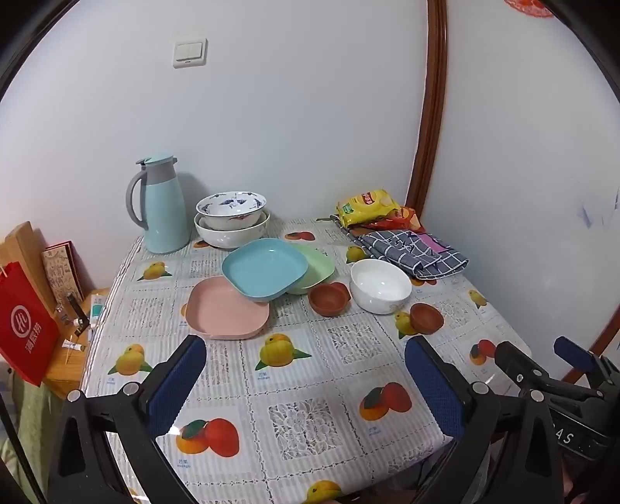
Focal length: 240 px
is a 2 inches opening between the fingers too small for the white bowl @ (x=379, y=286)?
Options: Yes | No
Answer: Yes
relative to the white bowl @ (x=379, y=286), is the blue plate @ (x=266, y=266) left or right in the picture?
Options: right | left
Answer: left
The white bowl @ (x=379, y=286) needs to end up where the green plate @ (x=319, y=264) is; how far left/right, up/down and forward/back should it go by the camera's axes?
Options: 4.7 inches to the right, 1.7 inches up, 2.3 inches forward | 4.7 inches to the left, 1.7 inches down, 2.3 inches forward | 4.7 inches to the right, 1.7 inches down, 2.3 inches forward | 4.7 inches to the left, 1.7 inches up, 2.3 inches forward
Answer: 4.7 inches to the left, 1.7 inches up, 2.3 inches forward
